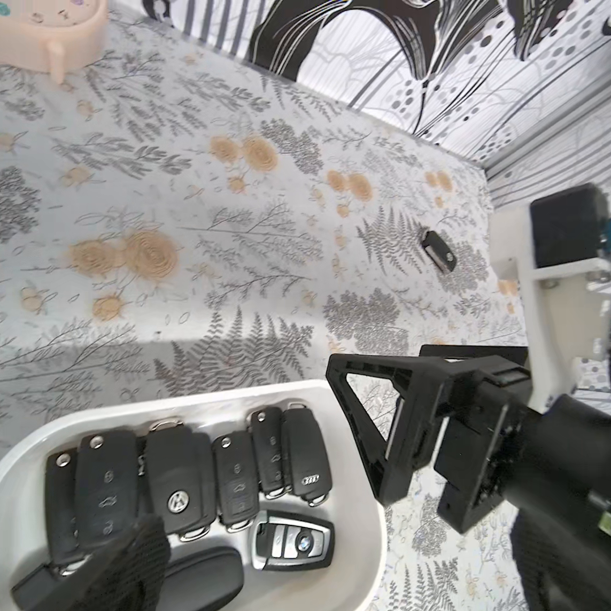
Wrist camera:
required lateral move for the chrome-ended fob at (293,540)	Left.
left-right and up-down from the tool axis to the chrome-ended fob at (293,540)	Left: 3.3 centimeters; down: 19.7 centimeters.
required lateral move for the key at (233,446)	Left.
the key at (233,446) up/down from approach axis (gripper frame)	Down: 12.6 centimeters.
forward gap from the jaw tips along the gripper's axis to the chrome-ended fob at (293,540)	12.9 centimeters.
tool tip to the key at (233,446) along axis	15.5 centimeters.
